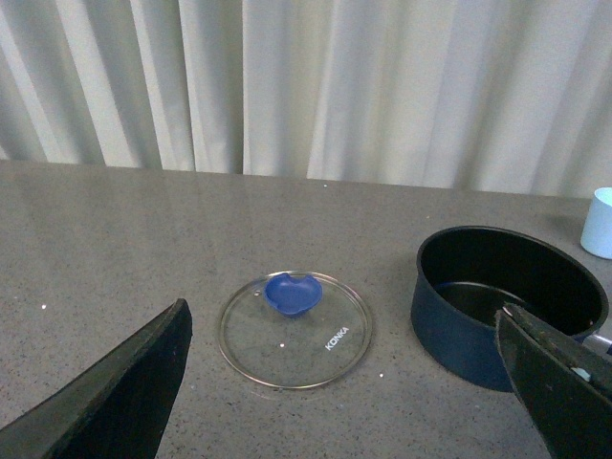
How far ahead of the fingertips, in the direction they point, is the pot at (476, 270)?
0.303 metres along the approach axis.
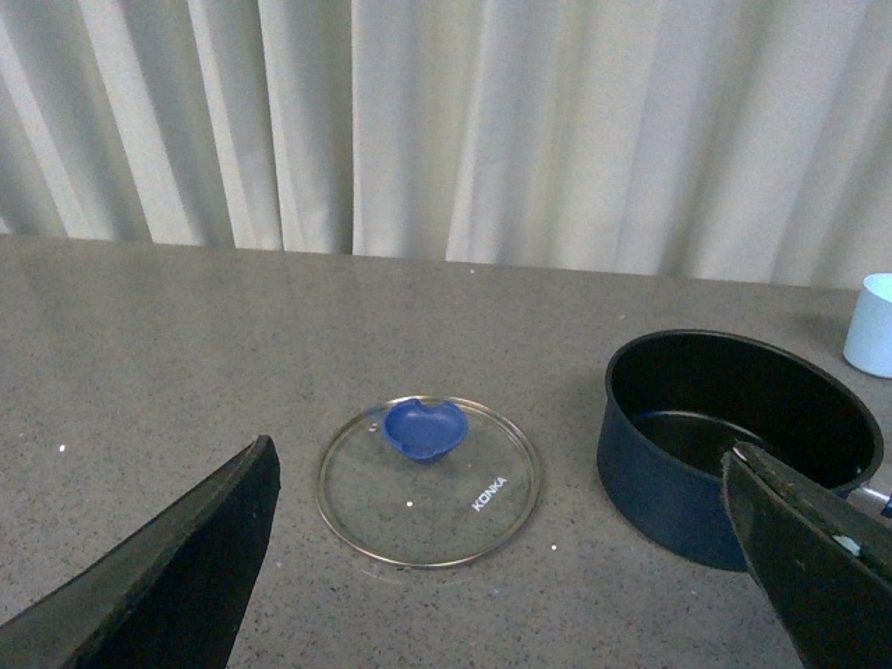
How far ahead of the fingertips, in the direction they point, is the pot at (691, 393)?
0.304 metres along the approach axis.
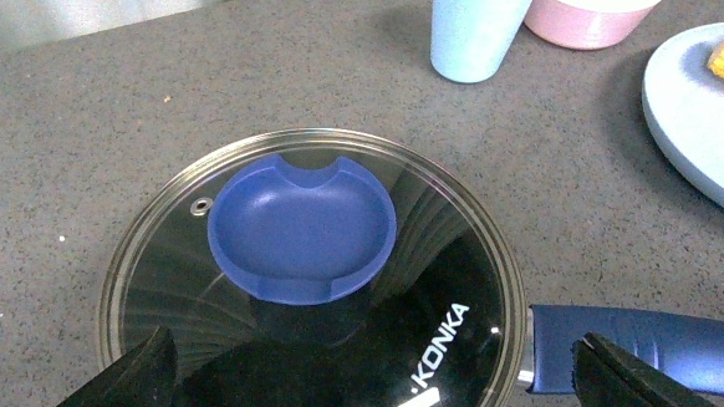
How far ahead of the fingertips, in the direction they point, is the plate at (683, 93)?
0.308 metres along the approach axis.
